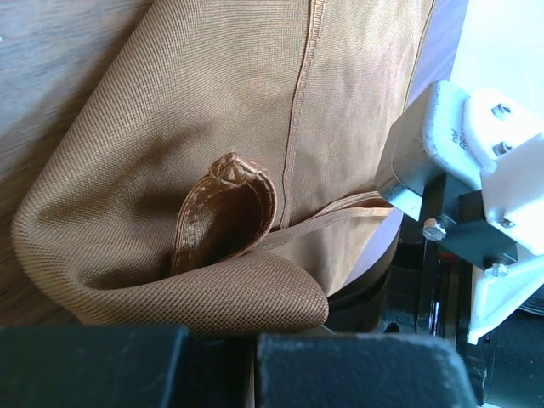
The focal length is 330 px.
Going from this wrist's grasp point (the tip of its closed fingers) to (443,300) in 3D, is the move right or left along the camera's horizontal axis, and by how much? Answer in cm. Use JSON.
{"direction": "right", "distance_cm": 7.0}

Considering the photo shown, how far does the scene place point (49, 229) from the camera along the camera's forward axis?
0.071 meters

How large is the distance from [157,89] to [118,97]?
11mm

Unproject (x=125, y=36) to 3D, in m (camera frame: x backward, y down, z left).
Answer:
(-0.076, -0.039, 0.035)

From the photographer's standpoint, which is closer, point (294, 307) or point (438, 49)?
point (294, 307)

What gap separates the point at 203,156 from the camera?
0.110 m

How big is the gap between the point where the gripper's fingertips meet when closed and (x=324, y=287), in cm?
9.4

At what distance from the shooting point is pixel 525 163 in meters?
0.081

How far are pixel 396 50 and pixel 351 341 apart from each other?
0.241 metres

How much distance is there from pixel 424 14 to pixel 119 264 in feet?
0.929

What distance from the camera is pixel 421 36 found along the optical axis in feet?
0.857

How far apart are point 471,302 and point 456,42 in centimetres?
37.6

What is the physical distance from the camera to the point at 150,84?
82mm

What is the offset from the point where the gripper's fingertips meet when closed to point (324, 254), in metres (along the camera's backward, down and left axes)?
(-0.068, 0.007, -0.039)

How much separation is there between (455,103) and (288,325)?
8.2 cm

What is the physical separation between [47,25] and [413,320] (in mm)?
135

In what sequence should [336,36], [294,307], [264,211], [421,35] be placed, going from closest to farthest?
[294,307], [264,211], [336,36], [421,35]

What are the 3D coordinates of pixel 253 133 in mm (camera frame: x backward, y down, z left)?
(-131, -29, 9)

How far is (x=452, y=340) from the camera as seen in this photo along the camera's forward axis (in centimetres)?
11.6

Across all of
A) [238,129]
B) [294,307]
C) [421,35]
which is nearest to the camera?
[294,307]

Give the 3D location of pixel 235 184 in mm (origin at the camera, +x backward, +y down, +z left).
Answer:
(-91, -6, 12)

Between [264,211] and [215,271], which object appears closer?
[215,271]

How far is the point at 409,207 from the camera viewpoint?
99 mm

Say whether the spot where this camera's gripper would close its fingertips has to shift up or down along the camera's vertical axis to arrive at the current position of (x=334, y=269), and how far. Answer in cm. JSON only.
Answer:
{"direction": "down", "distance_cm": 2.1}

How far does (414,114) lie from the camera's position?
0.342 ft

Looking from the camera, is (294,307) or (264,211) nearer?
(294,307)

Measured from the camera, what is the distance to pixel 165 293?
0.067 m
